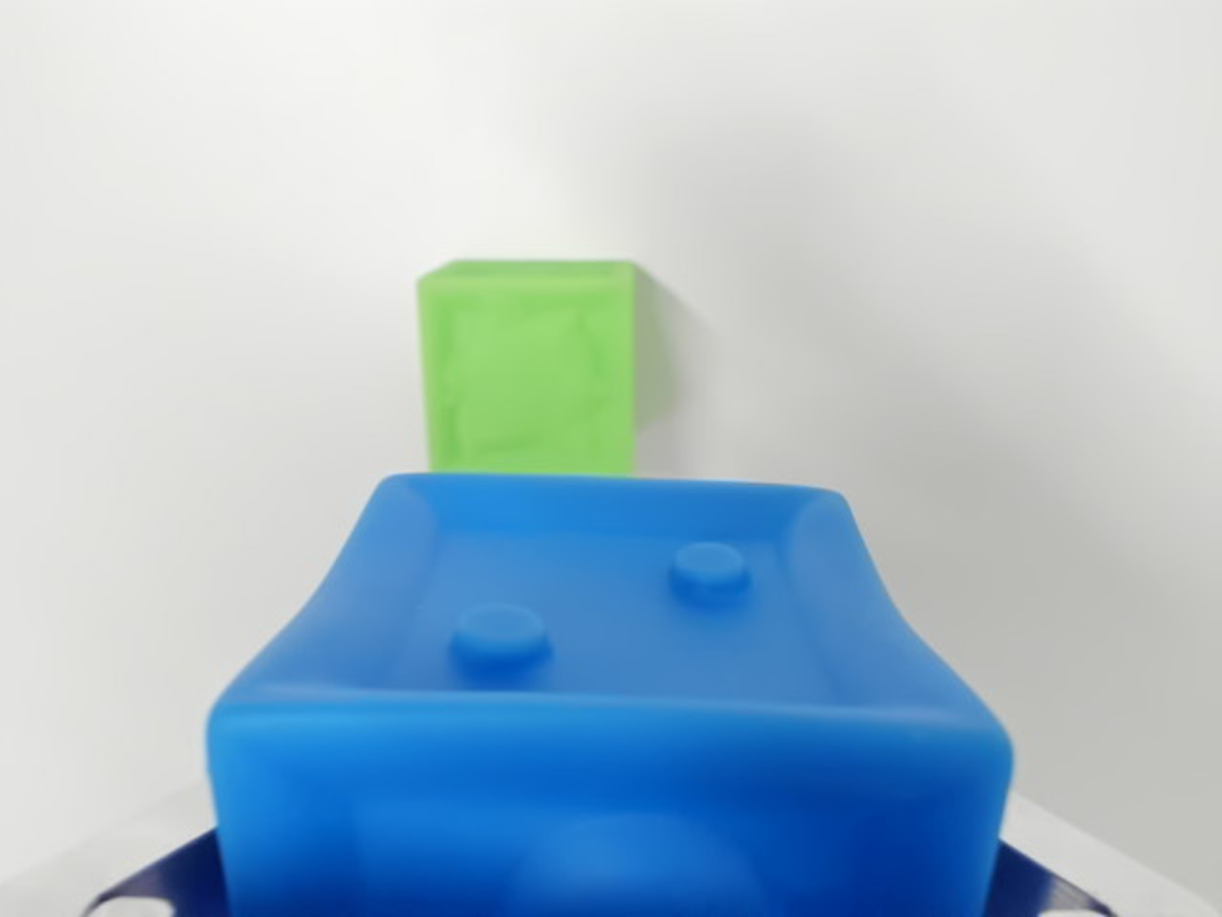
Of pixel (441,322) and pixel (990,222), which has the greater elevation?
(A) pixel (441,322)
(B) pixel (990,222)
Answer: (A)
